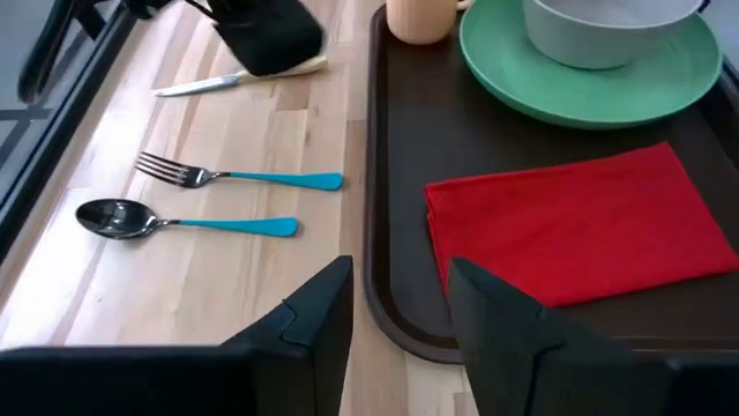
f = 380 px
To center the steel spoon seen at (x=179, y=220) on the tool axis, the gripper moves 19 cm left and 7 cm down.
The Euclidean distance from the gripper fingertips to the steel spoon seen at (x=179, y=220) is 31 cm.
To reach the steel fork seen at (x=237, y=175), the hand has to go left.
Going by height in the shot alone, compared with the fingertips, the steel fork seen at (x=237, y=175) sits higher.
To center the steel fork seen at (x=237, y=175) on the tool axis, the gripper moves 15 cm left and 4 cm down.
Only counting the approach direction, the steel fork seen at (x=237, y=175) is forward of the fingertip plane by 26 cm.
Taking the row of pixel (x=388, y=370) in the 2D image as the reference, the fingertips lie above it.
